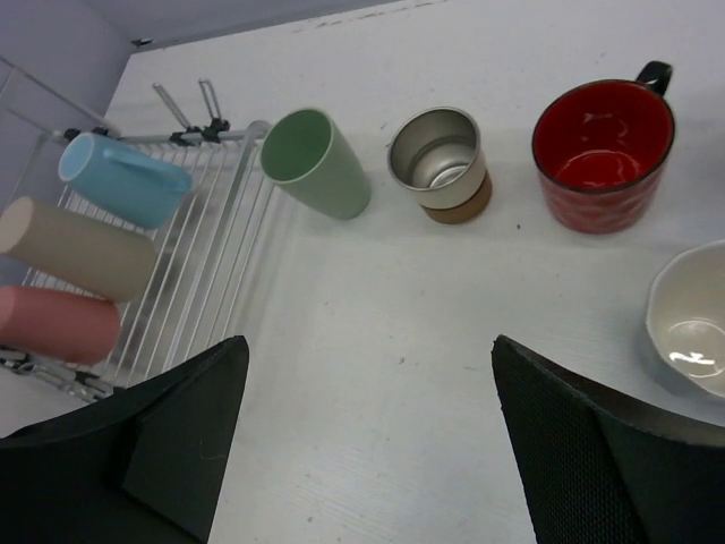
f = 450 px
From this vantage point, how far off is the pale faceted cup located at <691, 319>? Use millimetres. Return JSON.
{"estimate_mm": 317}
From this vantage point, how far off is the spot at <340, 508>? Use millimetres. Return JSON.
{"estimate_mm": 381}
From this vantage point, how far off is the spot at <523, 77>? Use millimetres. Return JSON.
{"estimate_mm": 437}
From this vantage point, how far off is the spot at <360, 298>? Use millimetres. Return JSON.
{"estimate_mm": 437}
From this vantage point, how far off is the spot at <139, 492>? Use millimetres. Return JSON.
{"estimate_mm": 82}
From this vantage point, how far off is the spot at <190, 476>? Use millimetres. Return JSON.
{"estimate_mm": 103}
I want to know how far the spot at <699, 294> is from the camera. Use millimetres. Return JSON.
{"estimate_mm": 304}
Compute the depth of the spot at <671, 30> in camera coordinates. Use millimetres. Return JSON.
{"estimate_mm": 390}
